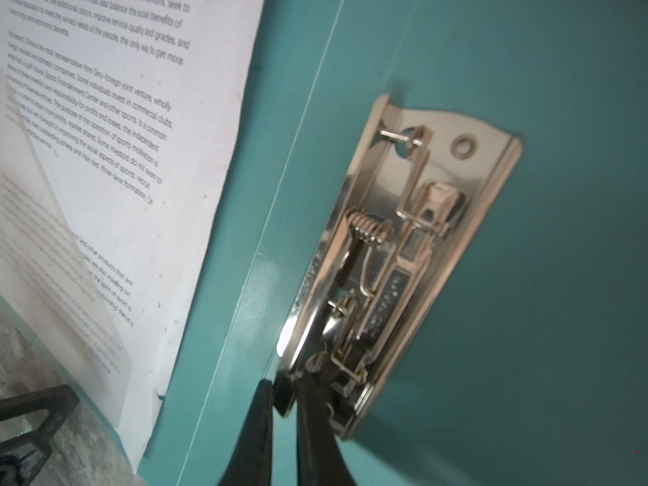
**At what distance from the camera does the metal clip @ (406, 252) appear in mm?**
82

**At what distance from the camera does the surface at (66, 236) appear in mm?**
134

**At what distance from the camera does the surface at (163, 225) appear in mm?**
110

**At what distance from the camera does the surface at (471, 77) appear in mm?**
73

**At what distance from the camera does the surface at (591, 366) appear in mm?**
76

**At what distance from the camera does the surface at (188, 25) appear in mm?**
93

